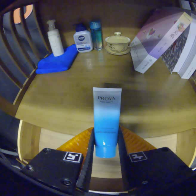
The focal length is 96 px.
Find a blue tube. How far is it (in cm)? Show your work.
Location: (106, 118)
Opposite edges: (93, 122), (119, 123)
Apparent size = √((119 - 93)² + (123 - 122)²) = 26 px
Physical size ≈ 3.4 cm
Distance from the camera = focal length × physical size / apparent size = 96 × 3.4 / 26 = 12.6 cm
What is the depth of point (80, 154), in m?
0.063
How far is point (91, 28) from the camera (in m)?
0.315
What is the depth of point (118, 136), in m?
0.119
